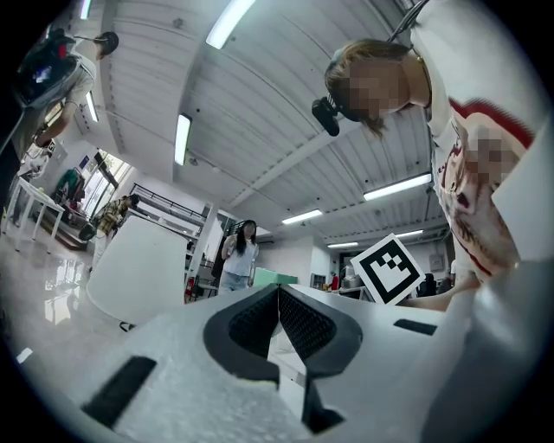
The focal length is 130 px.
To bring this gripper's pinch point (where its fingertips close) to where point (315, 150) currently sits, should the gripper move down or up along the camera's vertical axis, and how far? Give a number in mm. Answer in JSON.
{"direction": "up", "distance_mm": 1132}

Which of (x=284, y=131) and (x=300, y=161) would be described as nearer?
(x=284, y=131)

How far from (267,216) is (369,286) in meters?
4.494

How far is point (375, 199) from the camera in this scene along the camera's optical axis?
8.610 ft

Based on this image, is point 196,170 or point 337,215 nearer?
point 196,170

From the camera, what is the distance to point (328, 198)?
306.1 centimetres

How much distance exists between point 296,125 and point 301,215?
1.994 m

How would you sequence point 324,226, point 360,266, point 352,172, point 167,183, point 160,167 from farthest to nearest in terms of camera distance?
point 324,226 → point 167,183 → point 160,167 → point 352,172 → point 360,266

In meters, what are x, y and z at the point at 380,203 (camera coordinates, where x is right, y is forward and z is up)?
(2.555, 2.699, 0.417)

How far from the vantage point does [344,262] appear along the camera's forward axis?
546.3cm

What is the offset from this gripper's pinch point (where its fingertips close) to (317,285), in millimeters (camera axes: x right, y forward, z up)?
(1627, 4672, -2570)

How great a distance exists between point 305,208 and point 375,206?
1.864 m

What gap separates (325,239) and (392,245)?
5.751 m

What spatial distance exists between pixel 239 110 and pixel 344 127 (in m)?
1.488

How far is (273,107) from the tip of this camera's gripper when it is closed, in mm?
2070

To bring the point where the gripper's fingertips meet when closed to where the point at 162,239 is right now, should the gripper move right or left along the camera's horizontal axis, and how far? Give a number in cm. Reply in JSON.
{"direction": "left", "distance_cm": 21.5}

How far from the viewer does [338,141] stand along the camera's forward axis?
5.602 feet

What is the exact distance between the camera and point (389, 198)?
2462 mm

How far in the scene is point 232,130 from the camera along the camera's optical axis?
1831 mm

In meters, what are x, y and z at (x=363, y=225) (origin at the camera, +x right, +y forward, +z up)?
(2.885, 3.878, -0.158)

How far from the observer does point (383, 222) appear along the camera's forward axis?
346.9 cm

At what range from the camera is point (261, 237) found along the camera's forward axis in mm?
5931

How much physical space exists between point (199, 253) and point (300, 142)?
334.4cm

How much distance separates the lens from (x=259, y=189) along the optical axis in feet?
10.507

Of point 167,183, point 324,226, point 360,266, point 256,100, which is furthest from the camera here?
point 324,226

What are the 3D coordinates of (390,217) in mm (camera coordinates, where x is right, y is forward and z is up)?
(3388, 3139, 91)

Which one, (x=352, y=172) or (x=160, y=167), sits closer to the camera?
(x=352, y=172)
